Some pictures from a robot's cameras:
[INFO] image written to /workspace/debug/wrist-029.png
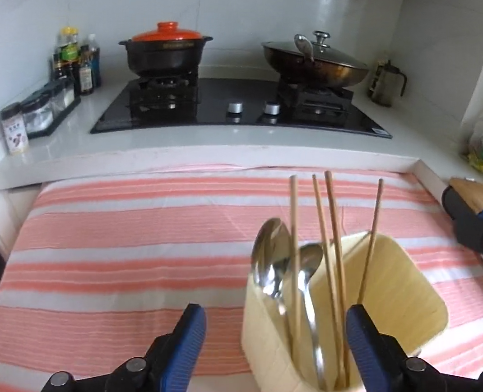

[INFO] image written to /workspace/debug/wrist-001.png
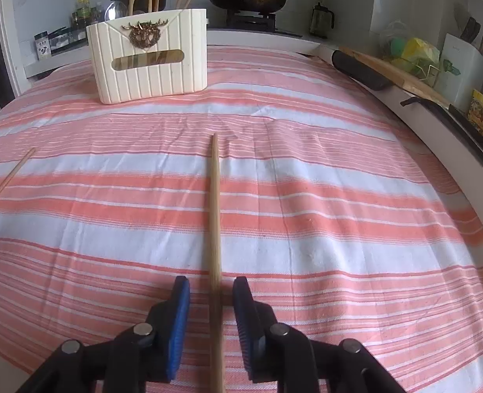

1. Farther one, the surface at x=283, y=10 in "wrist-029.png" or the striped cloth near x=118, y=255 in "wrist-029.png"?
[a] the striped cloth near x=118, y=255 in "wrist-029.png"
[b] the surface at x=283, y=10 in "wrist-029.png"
[b]
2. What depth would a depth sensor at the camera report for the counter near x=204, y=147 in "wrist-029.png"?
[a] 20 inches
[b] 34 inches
[a]
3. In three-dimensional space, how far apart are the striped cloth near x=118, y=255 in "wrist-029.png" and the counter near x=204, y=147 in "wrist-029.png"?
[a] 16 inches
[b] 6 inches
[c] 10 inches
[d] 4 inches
[c]
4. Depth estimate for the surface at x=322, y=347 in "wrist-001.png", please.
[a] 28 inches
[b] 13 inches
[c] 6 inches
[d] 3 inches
[d]
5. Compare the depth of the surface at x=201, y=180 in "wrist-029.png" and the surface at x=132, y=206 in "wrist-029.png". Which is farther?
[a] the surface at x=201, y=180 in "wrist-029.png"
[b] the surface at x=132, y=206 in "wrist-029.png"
[a]
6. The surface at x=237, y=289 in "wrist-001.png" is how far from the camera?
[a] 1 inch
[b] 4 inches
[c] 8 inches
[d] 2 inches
[b]
